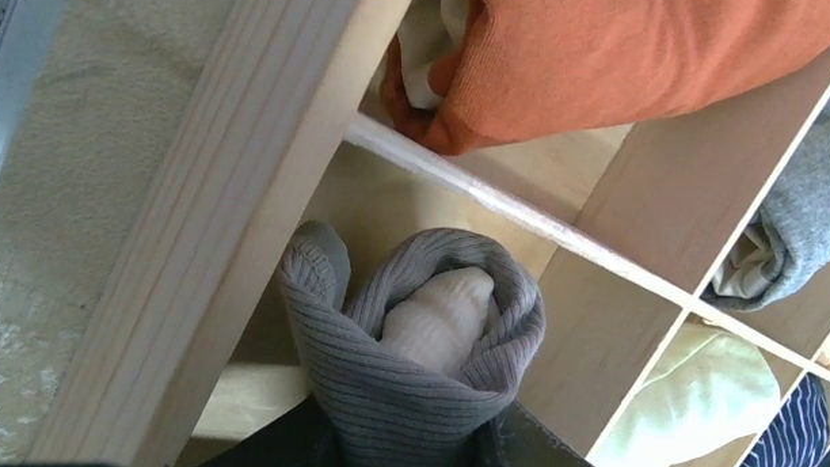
Question: Left/right offset of the organiser tray @ column 225, row 196 with respect to the end effector?
Answer: Left: 24 mm

Question: What is the fingertip distance to the orange garment @ column 659, row 18?
Answer: ~94 mm

Question: how far to the grey underwear @ column 408, row 359 from the fingertips
Answer: ~55 mm

